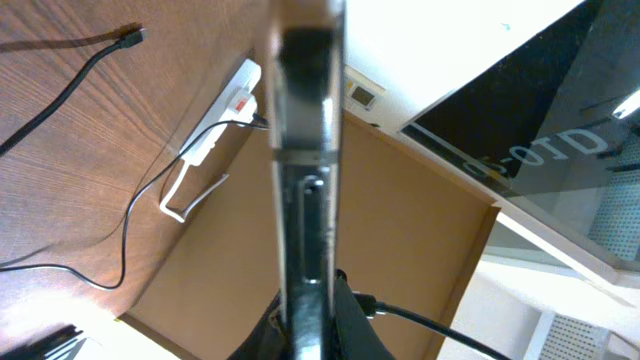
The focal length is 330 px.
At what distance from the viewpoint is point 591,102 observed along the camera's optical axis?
22.28 inches

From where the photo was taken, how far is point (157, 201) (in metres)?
0.56

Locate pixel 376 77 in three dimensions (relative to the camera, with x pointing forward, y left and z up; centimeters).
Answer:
(80.2, -13.7, 25.6)

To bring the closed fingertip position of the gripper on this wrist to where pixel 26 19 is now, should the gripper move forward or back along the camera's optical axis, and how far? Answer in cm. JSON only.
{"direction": "forward", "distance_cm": 9.6}

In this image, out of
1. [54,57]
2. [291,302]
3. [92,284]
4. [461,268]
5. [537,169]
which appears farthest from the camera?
[461,268]

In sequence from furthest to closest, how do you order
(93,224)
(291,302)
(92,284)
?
1. (92,284)
2. (93,224)
3. (291,302)

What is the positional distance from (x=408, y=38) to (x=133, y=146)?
0.52m

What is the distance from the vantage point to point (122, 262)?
56.4cm

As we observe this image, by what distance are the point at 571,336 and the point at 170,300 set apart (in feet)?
6.61

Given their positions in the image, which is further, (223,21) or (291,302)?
(223,21)

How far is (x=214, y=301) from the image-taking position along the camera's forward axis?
85.5cm

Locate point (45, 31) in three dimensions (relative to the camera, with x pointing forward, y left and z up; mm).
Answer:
(205, 176, 95)

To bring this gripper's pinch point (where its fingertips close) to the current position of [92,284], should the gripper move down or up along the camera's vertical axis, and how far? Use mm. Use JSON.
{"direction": "down", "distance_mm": 128}

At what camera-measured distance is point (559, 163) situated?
77.2cm

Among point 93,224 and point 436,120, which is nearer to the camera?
point 93,224

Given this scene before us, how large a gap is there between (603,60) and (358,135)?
59.9 centimetres

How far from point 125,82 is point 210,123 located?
236 millimetres

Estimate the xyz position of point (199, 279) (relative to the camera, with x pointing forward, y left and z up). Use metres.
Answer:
(0.860, 0.323, -0.262)

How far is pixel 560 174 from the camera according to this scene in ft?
2.67

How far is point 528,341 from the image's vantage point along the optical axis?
1.97m

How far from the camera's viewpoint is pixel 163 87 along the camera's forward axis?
0.37 m

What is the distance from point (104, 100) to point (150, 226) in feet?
1.20

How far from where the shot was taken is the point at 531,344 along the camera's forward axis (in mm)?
1913

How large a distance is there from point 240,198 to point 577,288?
1420 mm

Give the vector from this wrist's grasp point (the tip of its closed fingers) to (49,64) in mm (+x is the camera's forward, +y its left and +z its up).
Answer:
(125, 185, 114)

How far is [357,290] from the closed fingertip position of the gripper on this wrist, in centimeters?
85.5
